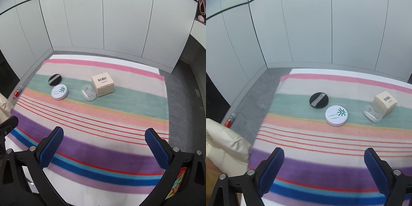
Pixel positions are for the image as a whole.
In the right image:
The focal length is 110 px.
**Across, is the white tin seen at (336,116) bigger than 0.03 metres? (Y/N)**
Y

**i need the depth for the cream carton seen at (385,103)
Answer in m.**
Around 0.258 metres.

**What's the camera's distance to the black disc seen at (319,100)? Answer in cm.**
30.6 centimetres or so.

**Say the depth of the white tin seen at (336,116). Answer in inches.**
That's 10.8 inches.

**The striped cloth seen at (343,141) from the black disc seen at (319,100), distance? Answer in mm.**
roughly 129 millimetres

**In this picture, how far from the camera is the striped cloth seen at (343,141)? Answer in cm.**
It's about 25.5 centimetres away.

